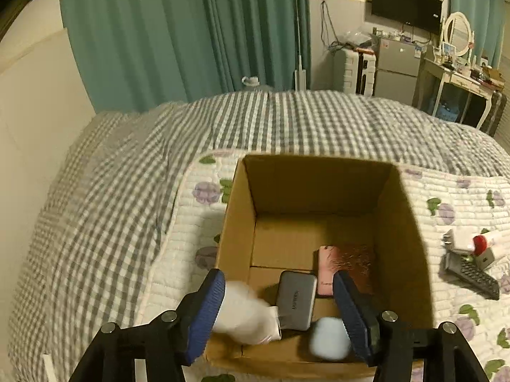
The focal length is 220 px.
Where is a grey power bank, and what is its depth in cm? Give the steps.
Pixel: (297, 288)
Edge pixels: (276, 298), (314, 303)
Apparent span = sqrt((314 - 276)^2 + (303 - 298)^2) = 38 px
Real span: about 4.0 cm
Distance = focal length * real span / apparent span = 220 * 4.0 / 38 = 23.2 cm
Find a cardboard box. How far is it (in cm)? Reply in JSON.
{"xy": [290, 206], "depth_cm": 30.6}
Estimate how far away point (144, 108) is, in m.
0.955
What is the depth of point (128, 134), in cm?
47.3
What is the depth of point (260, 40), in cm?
158.0
